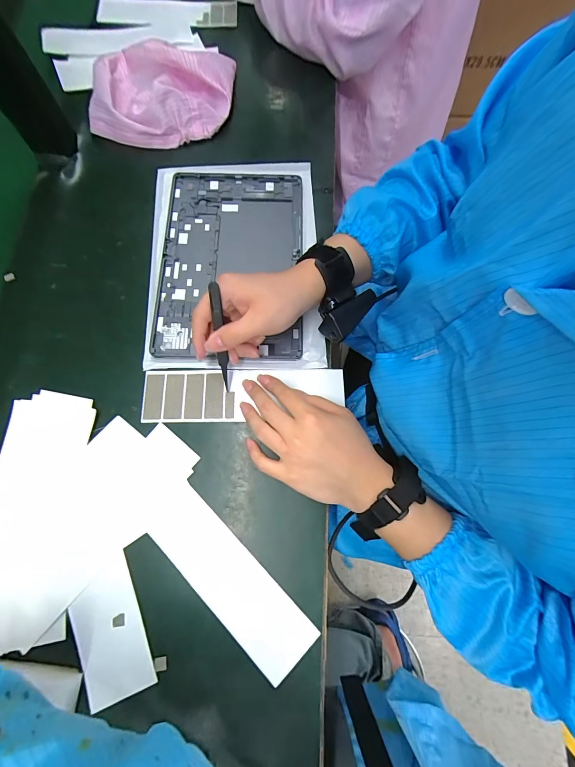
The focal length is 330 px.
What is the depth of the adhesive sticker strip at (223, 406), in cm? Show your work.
Edges: (142, 397), (344, 394)
Actual size ≈ 21.9 cm
Apparent size = √((344 − 142)² + (397 − 394)²) = 202 px
Depth = focal length × actual size / apparent size = 330 × 21.9 / 202 = 35.8 cm
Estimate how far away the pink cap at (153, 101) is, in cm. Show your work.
Edges: (91, 94), (232, 94)
Actual size ≈ 19.8 cm
Apparent size = 232 − 91 = 141 px
Depth = focal length × actual size / apparent size = 330 × 19.8 / 141 = 46.3 cm
